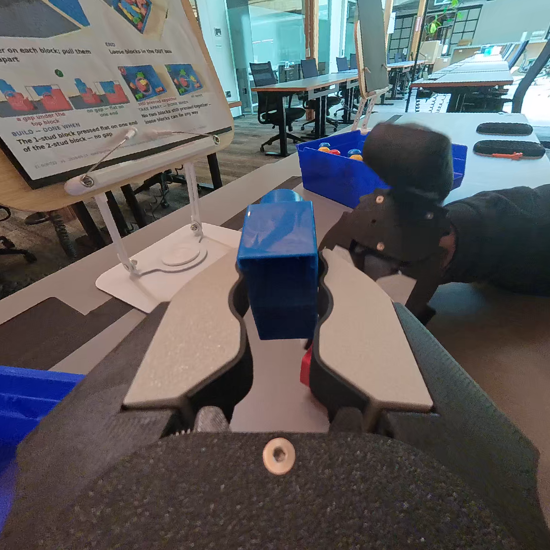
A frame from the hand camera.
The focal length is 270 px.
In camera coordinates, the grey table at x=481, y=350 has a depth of 274 mm.
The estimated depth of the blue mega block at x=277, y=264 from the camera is 107 mm.
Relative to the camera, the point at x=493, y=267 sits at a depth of 280 mm.
